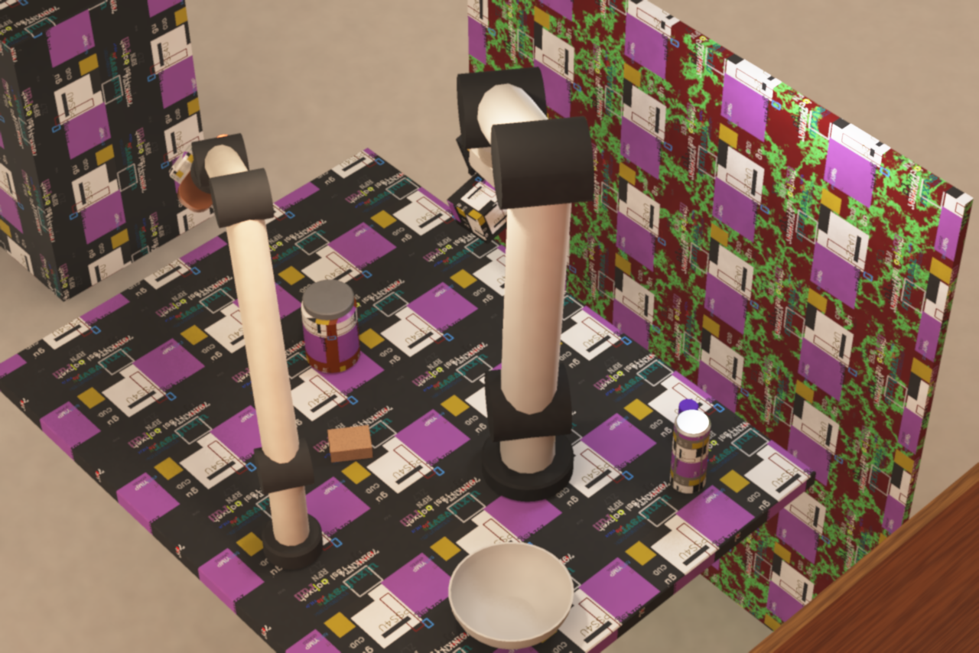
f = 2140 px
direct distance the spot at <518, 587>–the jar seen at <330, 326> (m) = 0.52
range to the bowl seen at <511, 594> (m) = 3.05
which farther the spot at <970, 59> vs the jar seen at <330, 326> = spot at <970, 59>
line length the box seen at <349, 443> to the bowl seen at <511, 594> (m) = 0.36
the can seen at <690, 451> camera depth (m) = 3.11
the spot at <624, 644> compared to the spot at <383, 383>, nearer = spot at <383, 383>
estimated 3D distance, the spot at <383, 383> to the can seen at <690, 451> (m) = 0.52
